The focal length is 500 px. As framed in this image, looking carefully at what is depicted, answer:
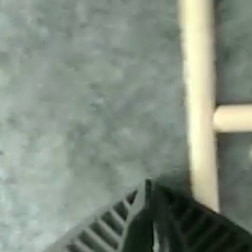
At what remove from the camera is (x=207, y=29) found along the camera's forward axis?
10.4 cm

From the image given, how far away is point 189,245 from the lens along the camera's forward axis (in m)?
0.096

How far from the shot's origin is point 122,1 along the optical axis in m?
0.109

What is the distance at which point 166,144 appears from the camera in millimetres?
115

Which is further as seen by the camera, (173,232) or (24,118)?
(24,118)

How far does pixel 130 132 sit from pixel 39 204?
0.031 m

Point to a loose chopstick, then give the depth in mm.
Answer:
(196, 14), 103 mm

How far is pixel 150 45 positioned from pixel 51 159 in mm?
38

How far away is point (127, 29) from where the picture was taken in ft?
0.363

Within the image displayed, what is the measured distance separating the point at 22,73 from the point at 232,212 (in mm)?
58

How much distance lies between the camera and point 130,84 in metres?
0.114

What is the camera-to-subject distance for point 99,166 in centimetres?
12.2

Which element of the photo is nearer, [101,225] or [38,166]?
[101,225]

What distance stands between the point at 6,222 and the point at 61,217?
15 millimetres

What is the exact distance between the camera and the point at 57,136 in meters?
0.123

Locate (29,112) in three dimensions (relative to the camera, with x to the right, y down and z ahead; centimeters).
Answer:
(-2.2, -0.3, 12.4)

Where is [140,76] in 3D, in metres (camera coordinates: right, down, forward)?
(0.003, -0.011, 0.113)
